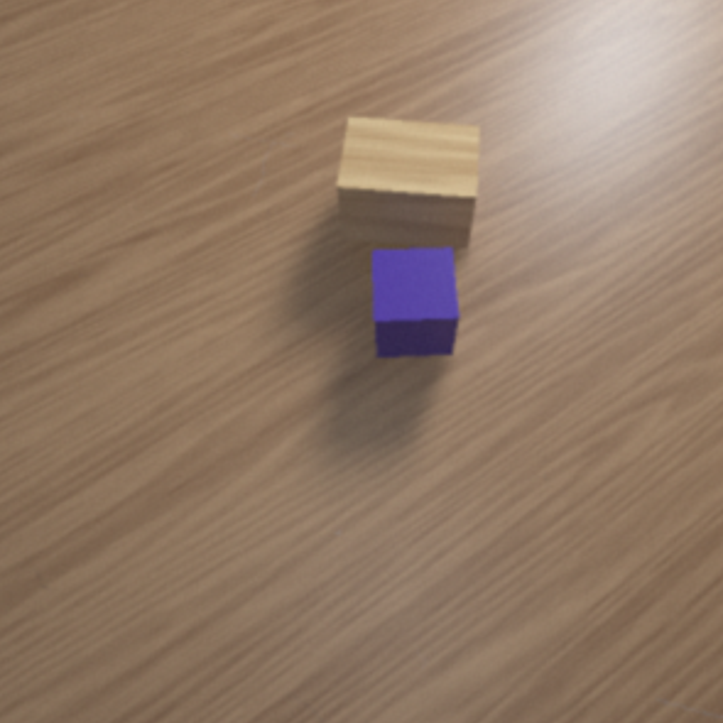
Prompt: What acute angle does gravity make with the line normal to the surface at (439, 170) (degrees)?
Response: 0 deg.

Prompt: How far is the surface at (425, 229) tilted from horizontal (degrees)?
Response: 90 deg.

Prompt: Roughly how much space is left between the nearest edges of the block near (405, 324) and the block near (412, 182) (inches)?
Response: 0.8 inches.

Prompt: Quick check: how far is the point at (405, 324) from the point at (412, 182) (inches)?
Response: 2.3 inches.

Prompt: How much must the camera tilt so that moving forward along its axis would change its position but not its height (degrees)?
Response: 64 deg.

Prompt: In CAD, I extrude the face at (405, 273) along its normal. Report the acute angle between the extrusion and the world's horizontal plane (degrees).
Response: 90 deg.

